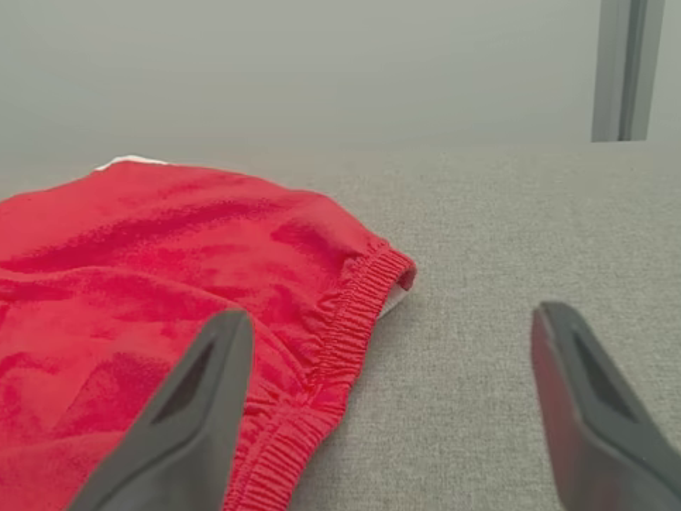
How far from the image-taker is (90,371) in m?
0.282

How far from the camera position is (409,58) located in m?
0.760

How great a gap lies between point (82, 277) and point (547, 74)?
22.80 inches

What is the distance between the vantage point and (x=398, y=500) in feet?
0.778

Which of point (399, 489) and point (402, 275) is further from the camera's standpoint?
point (402, 275)

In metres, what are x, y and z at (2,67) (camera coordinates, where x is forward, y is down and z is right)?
(0.827, -0.223, -0.398)

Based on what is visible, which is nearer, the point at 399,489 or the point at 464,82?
the point at 399,489

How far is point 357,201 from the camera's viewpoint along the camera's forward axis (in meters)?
0.416

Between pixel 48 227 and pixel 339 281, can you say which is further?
pixel 48 227

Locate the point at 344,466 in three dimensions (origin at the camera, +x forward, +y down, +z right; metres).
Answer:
(0.251, 0.074, 0.002)

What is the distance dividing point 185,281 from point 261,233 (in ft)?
0.157

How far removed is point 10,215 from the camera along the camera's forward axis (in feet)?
1.378

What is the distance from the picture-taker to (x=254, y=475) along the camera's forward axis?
21.3 centimetres

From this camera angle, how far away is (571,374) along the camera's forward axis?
0.291 feet

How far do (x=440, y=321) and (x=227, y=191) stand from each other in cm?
15.2

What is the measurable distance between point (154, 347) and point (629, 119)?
2.183 feet

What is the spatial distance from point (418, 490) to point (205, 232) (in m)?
0.191

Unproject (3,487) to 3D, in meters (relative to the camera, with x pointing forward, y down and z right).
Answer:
(0.226, 0.072, -0.104)

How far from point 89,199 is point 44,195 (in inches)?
1.47

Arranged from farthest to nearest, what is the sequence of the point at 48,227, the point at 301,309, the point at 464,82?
the point at 464,82 > the point at 48,227 > the point at 301,309

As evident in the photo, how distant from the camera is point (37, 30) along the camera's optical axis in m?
0.796

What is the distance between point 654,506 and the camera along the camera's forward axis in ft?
0.232

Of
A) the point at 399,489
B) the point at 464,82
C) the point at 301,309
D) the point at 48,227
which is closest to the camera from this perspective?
the point at 399,489
